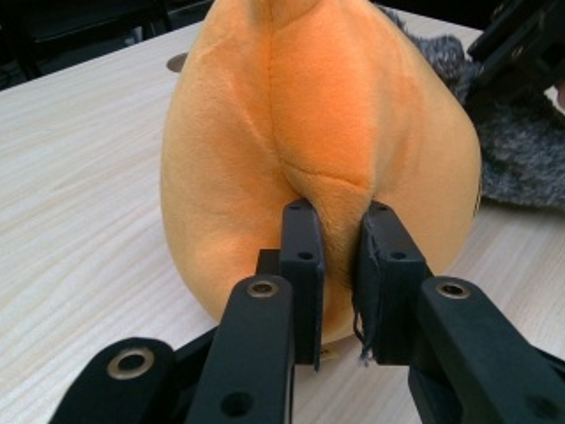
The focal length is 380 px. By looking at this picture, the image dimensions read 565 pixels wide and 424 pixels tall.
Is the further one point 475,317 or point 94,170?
point 94,170

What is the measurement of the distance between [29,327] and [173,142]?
5.15 inches

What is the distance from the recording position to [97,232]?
0.220 meters

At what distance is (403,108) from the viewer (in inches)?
4.42

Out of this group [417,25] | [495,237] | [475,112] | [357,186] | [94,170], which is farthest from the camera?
[417,25]

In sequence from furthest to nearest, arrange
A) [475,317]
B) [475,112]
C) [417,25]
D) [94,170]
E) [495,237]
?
1. [417,25]
2. [94,170]
3. [495,237]
4. [475,112]
5. [475,317]

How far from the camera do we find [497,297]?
0.577 ft

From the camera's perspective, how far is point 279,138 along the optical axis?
96 millimetres

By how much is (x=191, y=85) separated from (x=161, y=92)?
0.258 meters

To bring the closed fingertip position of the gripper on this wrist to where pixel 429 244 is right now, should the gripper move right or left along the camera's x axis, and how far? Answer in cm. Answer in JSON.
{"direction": "right", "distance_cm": 3.3}

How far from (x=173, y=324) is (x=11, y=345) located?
0.070 metres

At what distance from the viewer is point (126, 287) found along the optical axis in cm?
19.2

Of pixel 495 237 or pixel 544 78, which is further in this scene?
pixel 495 237

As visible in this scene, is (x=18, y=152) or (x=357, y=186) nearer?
(x=357, y=186)

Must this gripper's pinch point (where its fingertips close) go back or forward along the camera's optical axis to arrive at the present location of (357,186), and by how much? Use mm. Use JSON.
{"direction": "back", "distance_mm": 23}

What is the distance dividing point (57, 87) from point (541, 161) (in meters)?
0.381

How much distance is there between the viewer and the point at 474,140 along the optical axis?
13.5 centimetres

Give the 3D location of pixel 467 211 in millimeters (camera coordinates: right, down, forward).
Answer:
(64, 0, 129)

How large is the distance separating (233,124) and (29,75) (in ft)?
4.630

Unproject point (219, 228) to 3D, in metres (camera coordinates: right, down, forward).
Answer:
(-0.018, 0.005, 0.111)

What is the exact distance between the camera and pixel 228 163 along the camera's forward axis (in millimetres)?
101

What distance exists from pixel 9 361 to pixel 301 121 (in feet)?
0.545

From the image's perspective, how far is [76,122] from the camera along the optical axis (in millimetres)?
307

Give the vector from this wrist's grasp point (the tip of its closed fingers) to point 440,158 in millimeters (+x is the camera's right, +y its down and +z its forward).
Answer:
(36, -25, 10)

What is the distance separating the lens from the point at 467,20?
0.463 m

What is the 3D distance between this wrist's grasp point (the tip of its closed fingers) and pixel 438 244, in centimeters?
4.0

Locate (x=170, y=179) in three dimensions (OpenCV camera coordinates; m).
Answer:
(-0.034, -0.010, 0.117)
